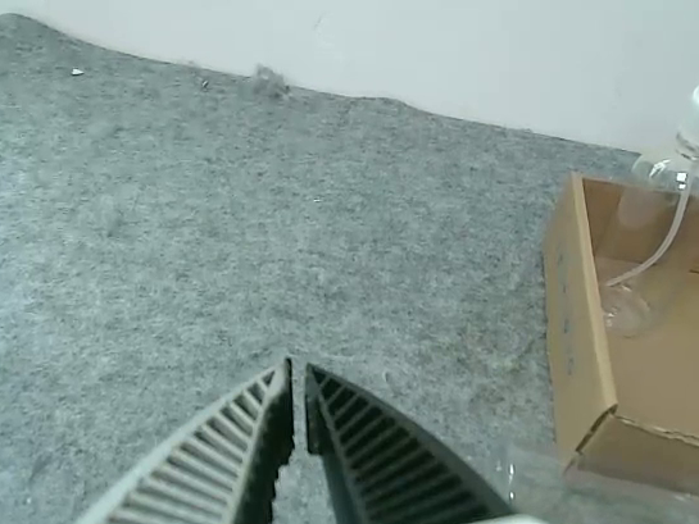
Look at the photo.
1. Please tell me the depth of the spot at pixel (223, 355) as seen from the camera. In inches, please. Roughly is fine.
Somewhere near 12 in.
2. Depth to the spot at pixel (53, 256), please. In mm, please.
That's 350 mm.
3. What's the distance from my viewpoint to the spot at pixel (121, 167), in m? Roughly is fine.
The spot at pixel (121, 167) sits about 0.43 m away.
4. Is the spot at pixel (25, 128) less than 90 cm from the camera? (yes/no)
Yes.
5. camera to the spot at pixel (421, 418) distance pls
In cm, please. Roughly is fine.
Roughly 28 cm.
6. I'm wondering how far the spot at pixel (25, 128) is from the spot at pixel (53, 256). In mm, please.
Around 167 mm, point to point.
